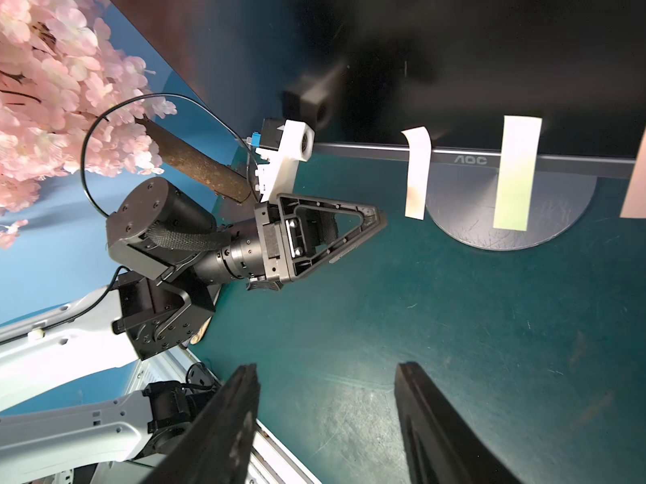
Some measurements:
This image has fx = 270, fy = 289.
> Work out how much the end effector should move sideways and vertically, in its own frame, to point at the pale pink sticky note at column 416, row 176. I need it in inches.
Right by 3.2 in, then up by 0.8 in
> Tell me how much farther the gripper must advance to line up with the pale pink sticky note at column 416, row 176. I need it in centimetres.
Approximately 17.1 cm
